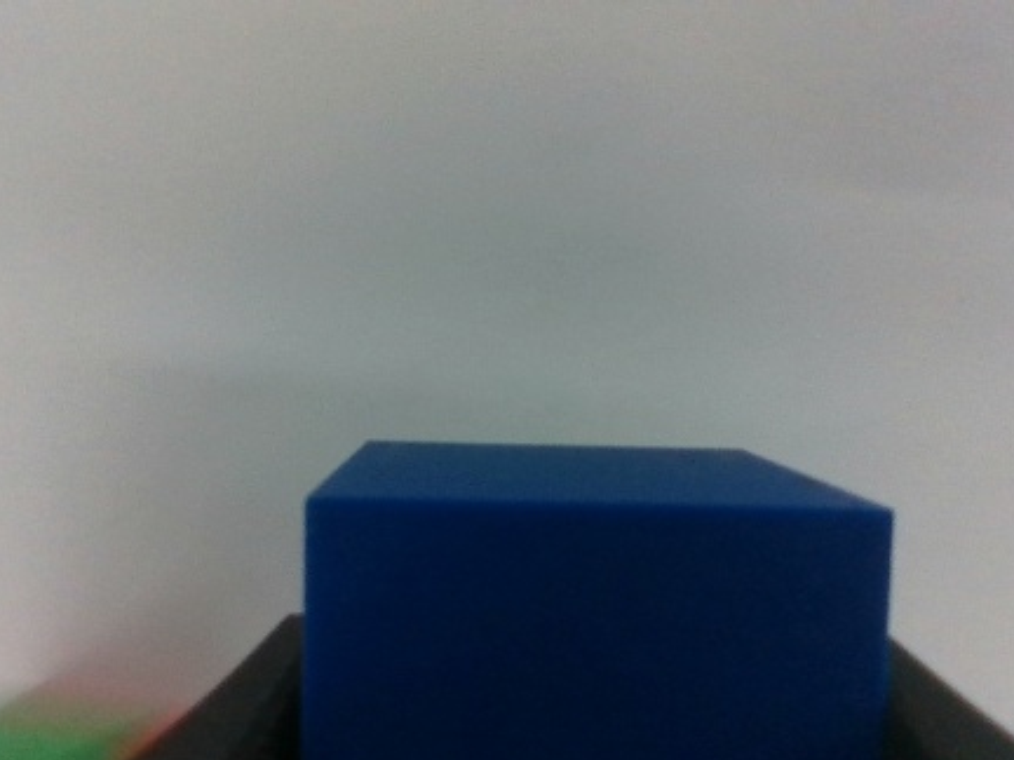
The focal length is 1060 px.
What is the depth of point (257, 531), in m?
0.30
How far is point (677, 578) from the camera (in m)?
0.10
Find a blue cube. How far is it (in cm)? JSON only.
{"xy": [597, 611], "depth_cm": 9.9}
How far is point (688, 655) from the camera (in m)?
0.10
